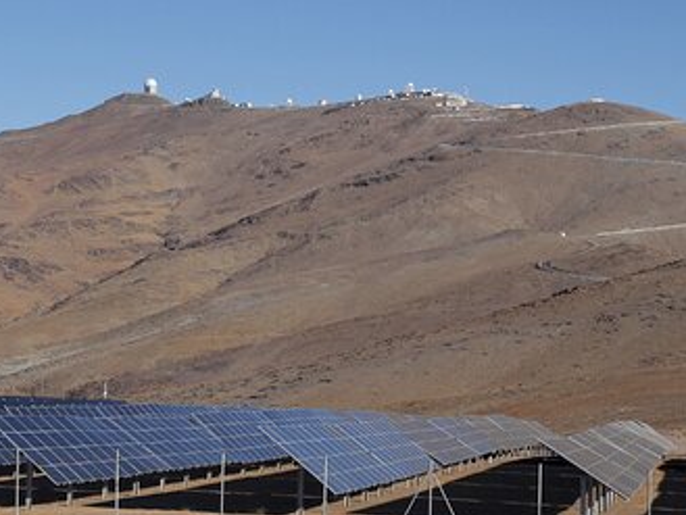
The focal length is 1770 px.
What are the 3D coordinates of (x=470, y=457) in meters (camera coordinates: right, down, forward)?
(3.44, 5.42, 48.20)

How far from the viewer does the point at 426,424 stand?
48327 millimetres

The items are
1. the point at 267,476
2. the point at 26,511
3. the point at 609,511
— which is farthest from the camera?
the point at 267,476

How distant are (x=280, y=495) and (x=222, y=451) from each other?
213 cm

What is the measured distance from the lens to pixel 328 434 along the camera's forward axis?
38.8 m

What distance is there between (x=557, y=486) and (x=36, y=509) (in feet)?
55.5

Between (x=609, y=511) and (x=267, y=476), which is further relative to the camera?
(x=267, y=476)

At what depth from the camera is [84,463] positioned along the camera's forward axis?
114 ft

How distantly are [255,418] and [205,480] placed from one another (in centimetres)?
217

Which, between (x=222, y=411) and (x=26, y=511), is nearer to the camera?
(x=26, y=511)

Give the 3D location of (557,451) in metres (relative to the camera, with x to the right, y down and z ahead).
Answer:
(3.93, 3.56, 32.74)

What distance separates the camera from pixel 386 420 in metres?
46.2

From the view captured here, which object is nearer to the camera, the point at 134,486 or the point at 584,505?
the point at 584,505

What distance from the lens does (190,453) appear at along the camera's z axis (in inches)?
1574

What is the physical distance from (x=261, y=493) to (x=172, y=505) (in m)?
5.11

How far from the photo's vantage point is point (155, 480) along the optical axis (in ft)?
138

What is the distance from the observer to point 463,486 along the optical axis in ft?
148

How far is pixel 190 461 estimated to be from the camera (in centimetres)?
3919

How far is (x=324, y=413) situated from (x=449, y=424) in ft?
16.3

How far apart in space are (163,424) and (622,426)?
2095cm

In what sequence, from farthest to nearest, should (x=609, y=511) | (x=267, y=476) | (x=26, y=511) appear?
(x=267, y=476) → (x=609, y=511) → (x=26, y=511)

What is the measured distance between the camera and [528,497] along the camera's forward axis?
42.0 metres

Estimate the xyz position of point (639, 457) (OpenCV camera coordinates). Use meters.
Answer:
(7.24, 4.91, 43.82)
